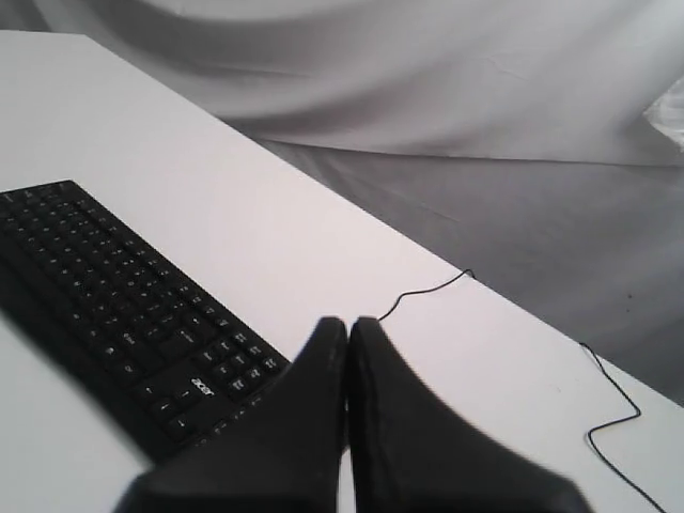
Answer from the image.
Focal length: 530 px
how far ahead of the gripper tips is the keyboard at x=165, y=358 along its axis
(in centimetres) Just the number.
27.1

Could you work out how far sideways the hand needs to shift to line up with the keyboard? (in centimetres) Just the number. Count right as positive.
-14.3

